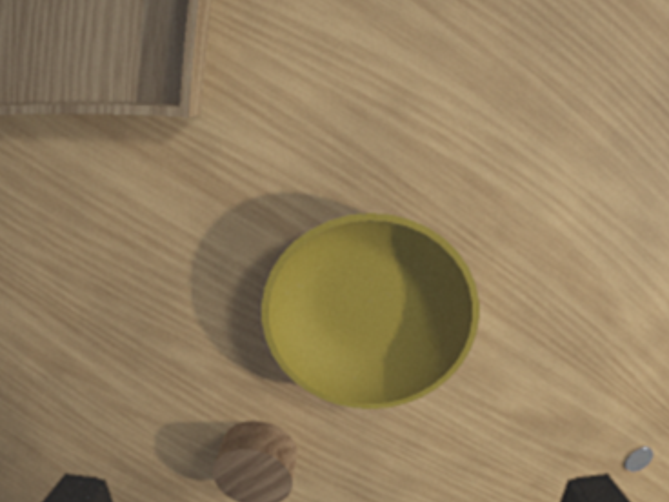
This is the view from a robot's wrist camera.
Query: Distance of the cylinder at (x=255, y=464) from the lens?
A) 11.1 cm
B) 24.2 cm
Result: B
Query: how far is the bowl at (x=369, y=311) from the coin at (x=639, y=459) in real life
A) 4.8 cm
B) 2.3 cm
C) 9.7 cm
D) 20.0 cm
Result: D
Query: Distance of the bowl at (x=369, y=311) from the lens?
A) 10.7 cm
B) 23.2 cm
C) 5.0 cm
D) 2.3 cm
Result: B
